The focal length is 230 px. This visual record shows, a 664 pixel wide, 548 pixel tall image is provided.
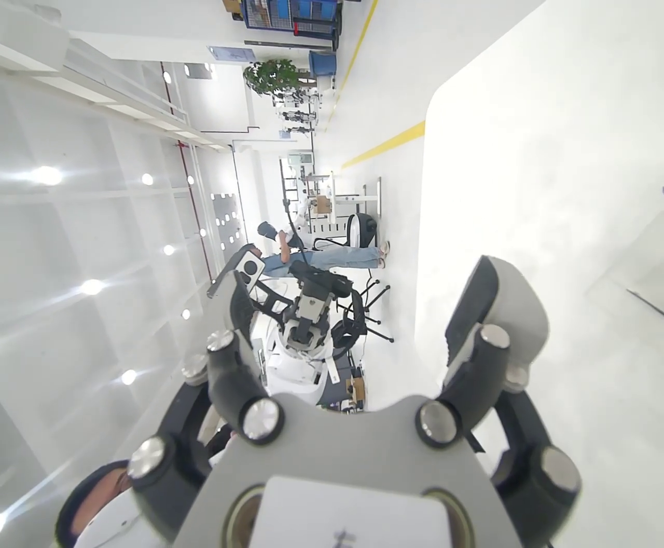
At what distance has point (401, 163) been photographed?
212.6 cm

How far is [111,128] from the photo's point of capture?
13.890 feet

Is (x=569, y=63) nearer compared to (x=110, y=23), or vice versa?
(x=569, y=63)

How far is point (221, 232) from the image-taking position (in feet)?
22.774

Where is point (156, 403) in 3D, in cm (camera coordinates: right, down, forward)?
(-357.5, 269.2, 422.6)

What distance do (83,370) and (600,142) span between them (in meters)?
5.274

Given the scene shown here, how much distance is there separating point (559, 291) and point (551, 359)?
7.7 cm

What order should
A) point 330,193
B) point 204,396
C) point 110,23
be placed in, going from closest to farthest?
point 204,396, point 330,193, point 110,23

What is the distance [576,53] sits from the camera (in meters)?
0.211

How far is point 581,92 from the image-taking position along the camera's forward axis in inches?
8.24

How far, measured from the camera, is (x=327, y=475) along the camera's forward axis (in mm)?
50

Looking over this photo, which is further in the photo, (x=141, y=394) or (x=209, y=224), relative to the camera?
(x=209, y=224)

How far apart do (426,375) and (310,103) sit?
20.871ft

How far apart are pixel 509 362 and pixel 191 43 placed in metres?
5.841

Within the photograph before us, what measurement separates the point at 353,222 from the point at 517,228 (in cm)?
278.4

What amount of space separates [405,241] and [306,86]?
178.13 inches

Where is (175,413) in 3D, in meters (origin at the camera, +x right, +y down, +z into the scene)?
(-0.051, 0.045, 0.066)

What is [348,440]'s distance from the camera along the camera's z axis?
5.5 centimetres

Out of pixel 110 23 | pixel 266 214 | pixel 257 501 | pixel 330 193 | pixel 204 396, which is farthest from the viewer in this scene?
pixel 266 214

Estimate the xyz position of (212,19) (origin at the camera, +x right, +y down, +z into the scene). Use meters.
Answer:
(-2.224, -3.763, 3.677)

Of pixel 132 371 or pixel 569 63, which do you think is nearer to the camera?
pixel 569 63

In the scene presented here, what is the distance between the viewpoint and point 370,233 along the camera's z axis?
9.402ft

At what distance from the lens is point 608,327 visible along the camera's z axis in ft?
0.661
